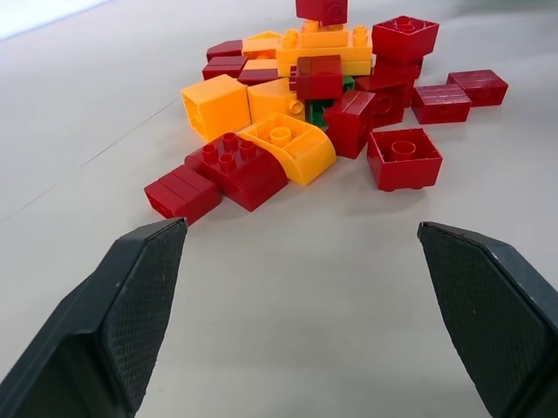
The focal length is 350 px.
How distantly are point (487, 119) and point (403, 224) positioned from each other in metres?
0.123

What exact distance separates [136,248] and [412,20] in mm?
235

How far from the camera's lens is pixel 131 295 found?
0.065m

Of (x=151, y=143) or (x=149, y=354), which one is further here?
(x=151, y=143)

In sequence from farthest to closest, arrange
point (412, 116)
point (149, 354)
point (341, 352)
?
point (412, 116), point (341, 352), point (149, 354)

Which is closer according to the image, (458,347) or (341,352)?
(458,347)

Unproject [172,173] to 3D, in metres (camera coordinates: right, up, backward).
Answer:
(-0.063, 0.021, -0.202)

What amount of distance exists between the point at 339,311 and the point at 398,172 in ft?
0.273

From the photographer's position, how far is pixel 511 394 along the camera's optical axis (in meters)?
0.065

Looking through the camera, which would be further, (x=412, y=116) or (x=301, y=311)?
(x=412, y=116)

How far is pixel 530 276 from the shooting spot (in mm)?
66

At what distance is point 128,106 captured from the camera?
0.311m

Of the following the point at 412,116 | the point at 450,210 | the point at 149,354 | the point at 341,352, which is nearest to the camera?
the point at 149,354

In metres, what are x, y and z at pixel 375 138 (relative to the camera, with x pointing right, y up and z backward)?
(0.055, 0.041, -0.198)

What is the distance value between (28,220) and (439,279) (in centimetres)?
23.3

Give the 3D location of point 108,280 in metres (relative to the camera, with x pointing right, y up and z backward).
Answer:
(-0.032, -0.013, -0.064)

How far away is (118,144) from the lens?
265 millimetres

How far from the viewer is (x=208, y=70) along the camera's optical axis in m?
0.272

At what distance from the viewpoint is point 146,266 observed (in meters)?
0.072

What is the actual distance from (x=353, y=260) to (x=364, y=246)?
0.011 meters

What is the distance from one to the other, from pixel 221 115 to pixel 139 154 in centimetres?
6.7

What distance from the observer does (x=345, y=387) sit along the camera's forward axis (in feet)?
0.390

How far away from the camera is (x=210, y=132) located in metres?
0.243
